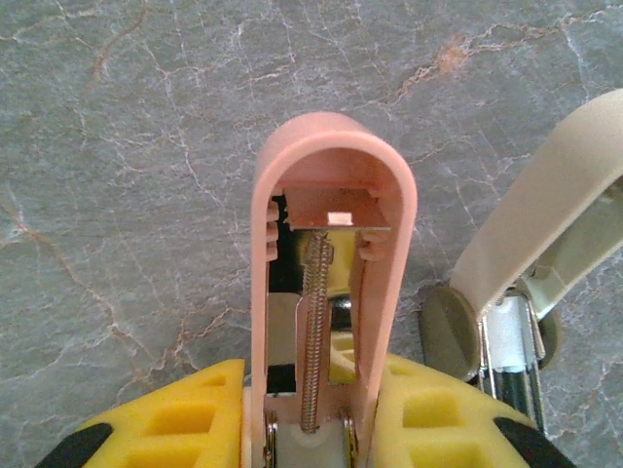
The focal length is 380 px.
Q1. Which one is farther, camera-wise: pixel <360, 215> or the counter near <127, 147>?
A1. The counter near <127, 147>

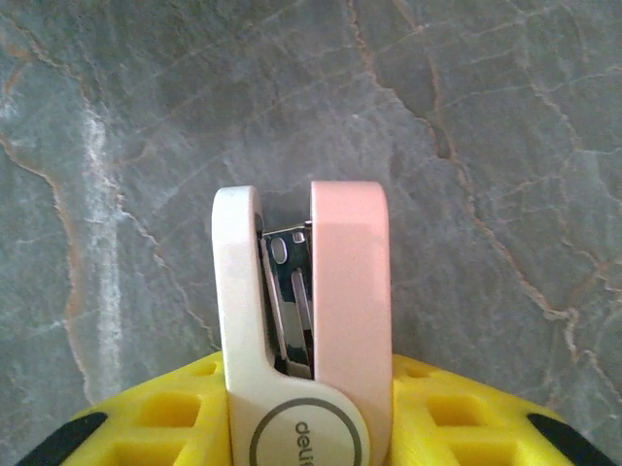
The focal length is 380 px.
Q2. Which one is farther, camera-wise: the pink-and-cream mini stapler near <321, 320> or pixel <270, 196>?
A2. Pixel <270, 196>

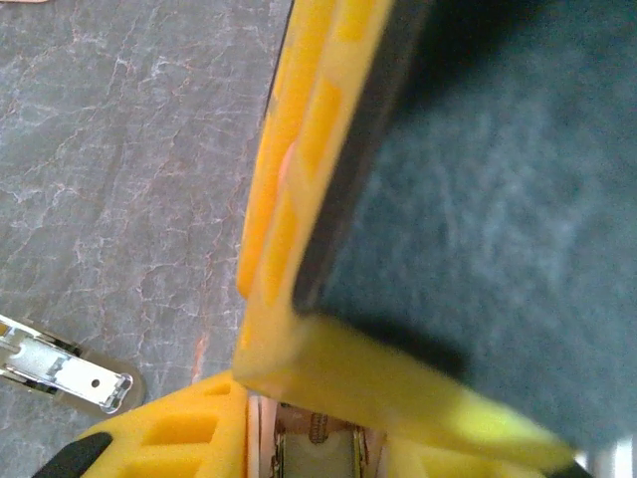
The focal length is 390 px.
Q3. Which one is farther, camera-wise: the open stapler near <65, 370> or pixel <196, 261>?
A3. Pixel <196, 261>

